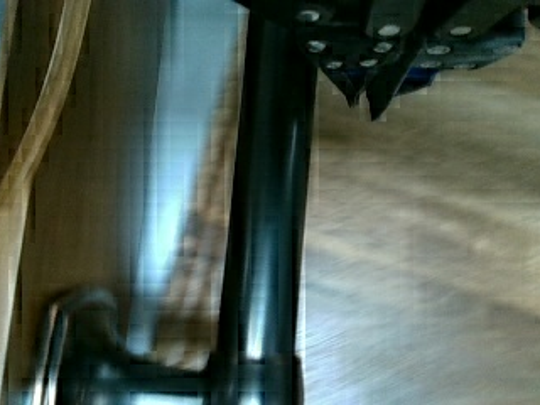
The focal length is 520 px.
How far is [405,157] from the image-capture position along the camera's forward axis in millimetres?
216

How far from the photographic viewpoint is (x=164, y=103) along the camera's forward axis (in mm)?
220

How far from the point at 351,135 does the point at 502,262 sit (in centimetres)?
7.8

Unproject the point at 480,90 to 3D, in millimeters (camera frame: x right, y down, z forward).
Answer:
(88, -47, 218)

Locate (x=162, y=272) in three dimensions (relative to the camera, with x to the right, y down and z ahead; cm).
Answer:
(-4.4, 2.8, 21.1)

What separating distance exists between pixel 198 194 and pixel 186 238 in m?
0.019

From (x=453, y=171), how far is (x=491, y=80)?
0.139ft

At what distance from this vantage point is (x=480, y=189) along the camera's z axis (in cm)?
21.3

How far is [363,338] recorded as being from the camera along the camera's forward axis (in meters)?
0.208

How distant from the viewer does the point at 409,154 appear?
216mm

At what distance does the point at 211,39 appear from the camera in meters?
0.223

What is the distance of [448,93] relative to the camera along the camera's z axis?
0.716 feet

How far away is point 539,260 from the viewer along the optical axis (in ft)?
0.688

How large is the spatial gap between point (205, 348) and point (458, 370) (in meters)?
0.100

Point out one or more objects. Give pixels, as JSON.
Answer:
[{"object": "bar", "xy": [267, 210]}]
